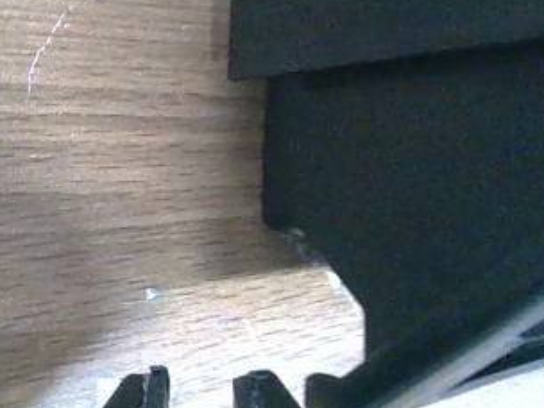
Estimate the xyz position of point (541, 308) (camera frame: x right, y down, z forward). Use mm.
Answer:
(29, 11, 79)

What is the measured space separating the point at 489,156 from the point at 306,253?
55 mm

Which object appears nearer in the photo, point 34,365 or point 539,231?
point 539,231

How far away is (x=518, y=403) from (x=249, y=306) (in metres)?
0.094

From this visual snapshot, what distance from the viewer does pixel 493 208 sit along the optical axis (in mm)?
85

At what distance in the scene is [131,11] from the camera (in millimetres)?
107

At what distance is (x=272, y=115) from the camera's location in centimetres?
12.2

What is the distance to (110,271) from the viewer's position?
4.22 inches

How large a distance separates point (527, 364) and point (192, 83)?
0.238 ft

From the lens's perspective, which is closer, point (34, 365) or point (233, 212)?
point (34, 365)

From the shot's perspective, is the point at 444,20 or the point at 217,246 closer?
the point at 444,20

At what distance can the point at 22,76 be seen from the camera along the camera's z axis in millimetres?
96

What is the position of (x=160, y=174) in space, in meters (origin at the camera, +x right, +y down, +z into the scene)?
(-0.018, -0.005, 0.112)

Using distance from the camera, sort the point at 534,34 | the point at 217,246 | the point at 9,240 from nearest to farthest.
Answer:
1. the point at 534,34
2. the point at 9,240
3. the point at 217,246

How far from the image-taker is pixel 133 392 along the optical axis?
0.086m

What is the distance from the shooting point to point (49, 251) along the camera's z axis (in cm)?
10.0

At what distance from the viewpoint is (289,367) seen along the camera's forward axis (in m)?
0.133

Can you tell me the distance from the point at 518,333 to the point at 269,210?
5.2cm

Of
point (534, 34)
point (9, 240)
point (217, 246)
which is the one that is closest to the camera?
point (534, 34)

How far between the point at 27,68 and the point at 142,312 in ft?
0.137

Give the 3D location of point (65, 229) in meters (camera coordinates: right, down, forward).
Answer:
(-0.031, 0.004, 0.102)

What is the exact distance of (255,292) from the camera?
12.7cm
